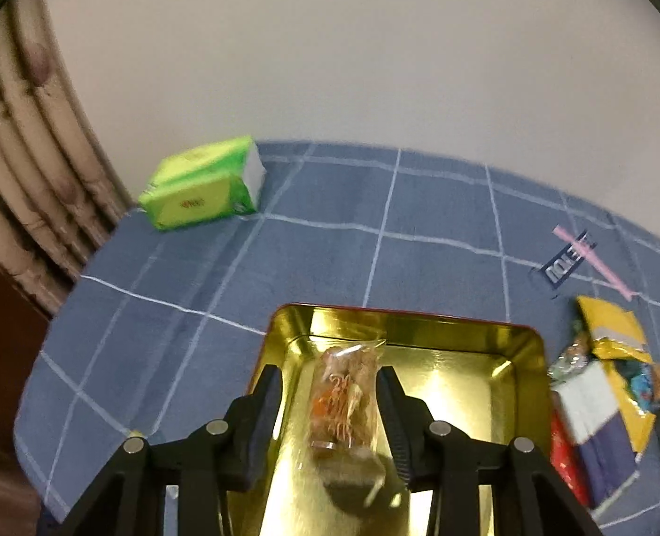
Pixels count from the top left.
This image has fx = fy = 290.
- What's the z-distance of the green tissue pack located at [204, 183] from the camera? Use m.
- The camera is 0.277 meters from the green tissue pack located at [204, 183].
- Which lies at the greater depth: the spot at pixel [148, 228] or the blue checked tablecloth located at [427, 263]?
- That would be the spot at pixel [148, 228].
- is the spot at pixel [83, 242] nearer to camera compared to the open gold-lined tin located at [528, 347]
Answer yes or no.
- no
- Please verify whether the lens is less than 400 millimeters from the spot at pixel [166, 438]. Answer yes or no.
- yes
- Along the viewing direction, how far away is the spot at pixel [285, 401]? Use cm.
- Depth: 18.1 centimeters.
